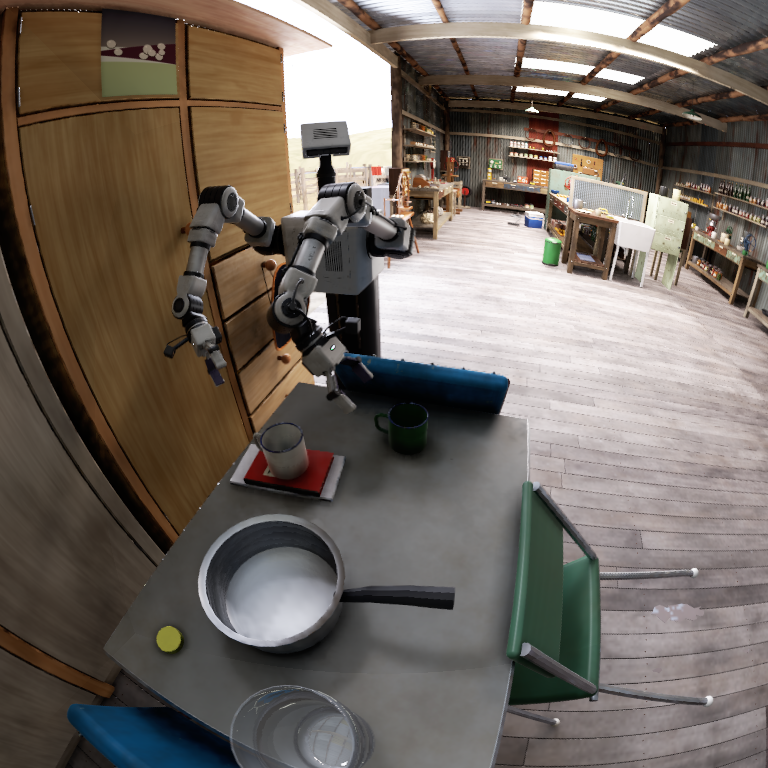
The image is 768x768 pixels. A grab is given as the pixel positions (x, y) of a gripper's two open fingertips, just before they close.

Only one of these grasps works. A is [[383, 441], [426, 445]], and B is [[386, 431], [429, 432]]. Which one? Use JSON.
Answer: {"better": "B", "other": "slips"}

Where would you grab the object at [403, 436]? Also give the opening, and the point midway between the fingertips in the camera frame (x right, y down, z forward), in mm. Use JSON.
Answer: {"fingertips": [[385, 431], [428, 435]], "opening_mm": 90, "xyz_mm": [48, 104, 768]}

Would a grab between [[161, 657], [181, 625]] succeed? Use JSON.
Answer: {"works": true}

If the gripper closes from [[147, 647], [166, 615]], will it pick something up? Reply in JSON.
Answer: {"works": false, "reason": "slips"}

